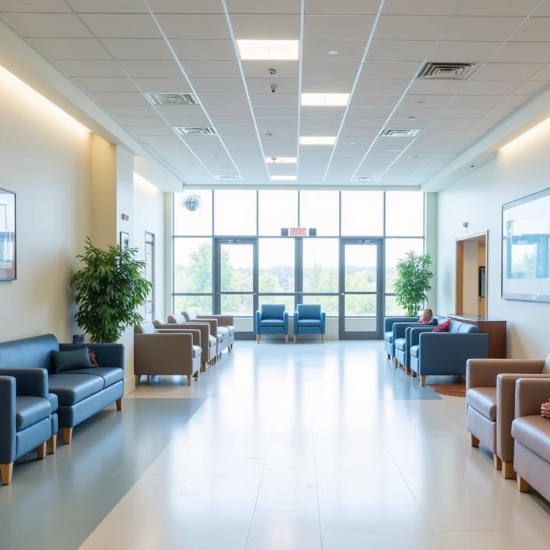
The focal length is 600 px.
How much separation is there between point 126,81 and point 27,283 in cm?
246

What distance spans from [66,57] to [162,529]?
179 inches

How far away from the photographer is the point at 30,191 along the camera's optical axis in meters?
6.80

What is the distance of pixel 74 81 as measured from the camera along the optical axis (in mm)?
6692

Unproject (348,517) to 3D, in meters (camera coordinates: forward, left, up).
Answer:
(3.72, -0.46, -1.53)

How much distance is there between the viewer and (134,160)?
1047 cm

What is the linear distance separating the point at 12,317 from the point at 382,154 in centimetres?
673

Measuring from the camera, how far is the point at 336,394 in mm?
7897

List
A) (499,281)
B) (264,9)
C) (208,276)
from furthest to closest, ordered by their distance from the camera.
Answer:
(208,276), (499,281), (264,9)

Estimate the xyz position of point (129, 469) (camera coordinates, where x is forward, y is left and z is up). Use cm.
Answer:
(481, 115, -155)

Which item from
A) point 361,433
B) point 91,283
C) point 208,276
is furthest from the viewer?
point 208,276

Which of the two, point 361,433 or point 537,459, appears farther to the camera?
point 361,433

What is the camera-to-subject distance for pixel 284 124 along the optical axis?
28.1 ft

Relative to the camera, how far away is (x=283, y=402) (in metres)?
7.40

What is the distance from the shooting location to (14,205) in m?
6.41

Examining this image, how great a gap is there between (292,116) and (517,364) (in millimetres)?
4460

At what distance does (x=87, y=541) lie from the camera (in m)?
3.45

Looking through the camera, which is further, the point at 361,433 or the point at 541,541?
the point at 361,433

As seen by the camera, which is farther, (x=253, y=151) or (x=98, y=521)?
(x=253, y=151)

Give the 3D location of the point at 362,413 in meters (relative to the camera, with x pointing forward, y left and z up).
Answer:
(6.72, -1.00, -1.58)

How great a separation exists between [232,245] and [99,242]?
263 inches

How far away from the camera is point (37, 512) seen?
3.95 meters

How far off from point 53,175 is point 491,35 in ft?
16.8
